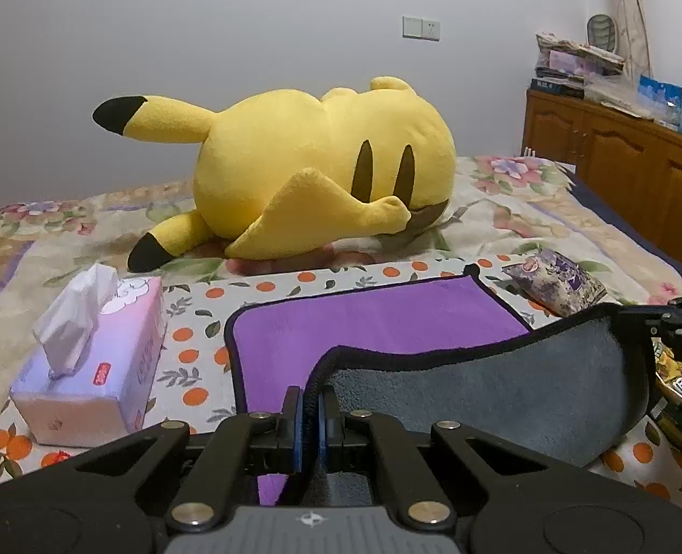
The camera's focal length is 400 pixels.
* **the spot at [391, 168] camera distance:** 53.5 cm
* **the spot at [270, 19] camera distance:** 128.2 cm
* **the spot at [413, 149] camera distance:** 53.4 cm
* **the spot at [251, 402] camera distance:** 28.8 cm
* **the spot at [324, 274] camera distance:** 47.2 cm
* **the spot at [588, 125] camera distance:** 135.9 cm
